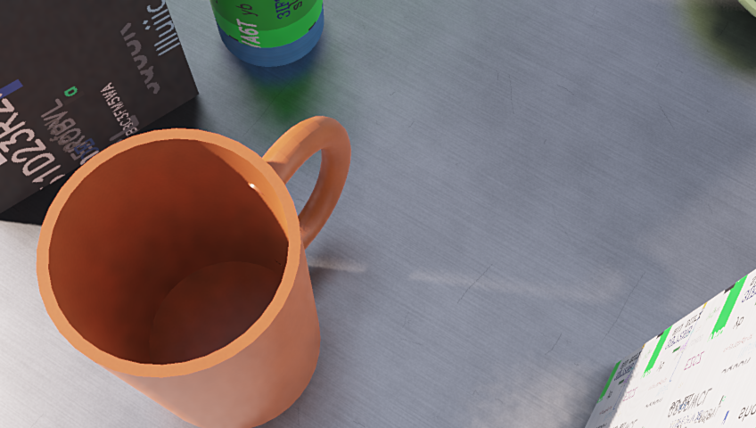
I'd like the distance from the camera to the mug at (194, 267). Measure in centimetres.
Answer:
31.4
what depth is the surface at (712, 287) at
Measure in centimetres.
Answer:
32.4
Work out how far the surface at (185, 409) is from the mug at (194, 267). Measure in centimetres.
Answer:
7.6
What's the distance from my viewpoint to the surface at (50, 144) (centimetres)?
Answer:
31.3
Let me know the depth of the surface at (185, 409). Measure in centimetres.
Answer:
25.0
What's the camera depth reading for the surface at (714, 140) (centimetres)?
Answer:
34.7
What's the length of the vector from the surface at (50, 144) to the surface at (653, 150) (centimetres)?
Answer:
24.1
